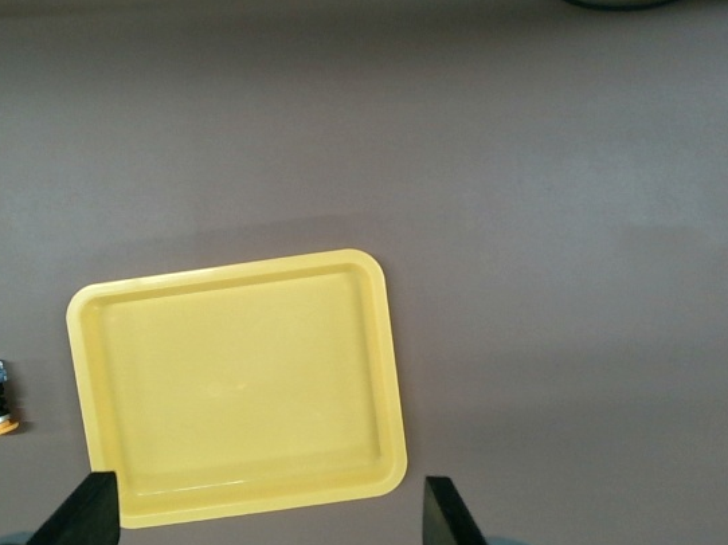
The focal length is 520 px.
1. Determine whether the yellow tray is narrower than 200 mm. (Y/N)
N
2. From the camera, how far is the yellow tray?
570 mm
